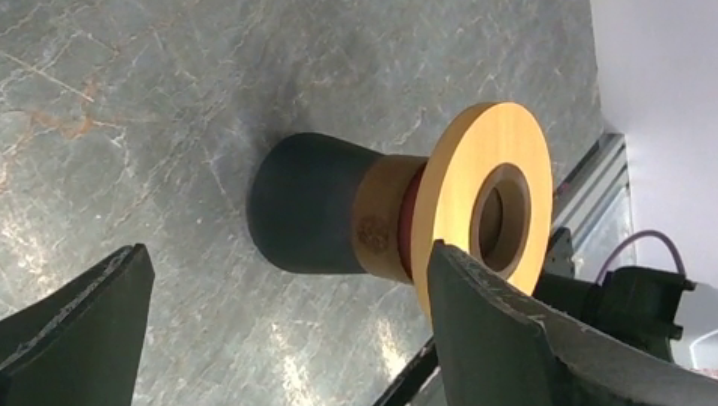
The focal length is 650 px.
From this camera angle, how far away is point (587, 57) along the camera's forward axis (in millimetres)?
775

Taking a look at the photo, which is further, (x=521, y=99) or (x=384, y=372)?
(x=521, y=99)

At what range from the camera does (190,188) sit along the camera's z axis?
1.165ft

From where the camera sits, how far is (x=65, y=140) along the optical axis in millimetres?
296

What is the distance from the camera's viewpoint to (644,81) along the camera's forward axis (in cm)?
82.8

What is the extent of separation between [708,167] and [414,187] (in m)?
0.65

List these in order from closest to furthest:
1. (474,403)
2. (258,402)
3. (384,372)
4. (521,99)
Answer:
(474,403)
(258,402)
(384,372)
(521,99)

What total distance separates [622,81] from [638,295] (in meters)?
0.34

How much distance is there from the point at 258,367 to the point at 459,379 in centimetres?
30.8

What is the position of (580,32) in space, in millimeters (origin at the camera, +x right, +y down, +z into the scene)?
(247, -194, 752)

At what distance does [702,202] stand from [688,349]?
360mm

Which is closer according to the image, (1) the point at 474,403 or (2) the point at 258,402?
(1) the point at 474,403

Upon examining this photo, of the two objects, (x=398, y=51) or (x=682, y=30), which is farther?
(x=682, y=30)

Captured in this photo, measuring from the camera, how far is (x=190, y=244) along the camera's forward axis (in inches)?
14.16

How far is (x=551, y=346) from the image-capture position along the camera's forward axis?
0.299ft

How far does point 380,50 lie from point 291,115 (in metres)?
0.10

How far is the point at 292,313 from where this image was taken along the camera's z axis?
43.3 centimetres

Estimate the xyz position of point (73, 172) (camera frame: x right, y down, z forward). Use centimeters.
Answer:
(-13.8, -1.5, 30.0)

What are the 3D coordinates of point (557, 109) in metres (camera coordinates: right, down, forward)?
(0.213, -0.103, 0.725)

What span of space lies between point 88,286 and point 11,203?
20.0 centimetres

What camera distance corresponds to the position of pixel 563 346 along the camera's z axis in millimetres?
92

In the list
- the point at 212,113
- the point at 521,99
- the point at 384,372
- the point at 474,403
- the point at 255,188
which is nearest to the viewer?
the point at 474,403

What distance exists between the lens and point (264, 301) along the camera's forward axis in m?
0.41
